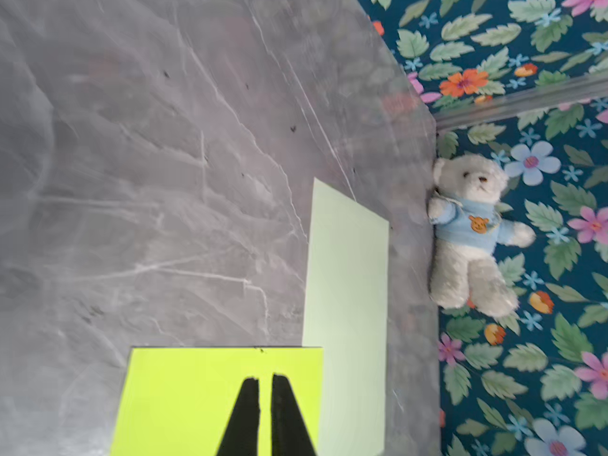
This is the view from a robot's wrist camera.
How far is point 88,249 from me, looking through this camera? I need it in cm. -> 16.4 centimetres.
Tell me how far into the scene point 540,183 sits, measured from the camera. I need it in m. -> 0.720 metres.
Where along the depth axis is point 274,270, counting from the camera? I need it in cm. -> 29.1 centimetres.
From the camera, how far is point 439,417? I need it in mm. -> 692 millimetres.
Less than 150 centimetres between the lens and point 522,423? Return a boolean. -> True
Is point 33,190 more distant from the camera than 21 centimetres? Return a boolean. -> False
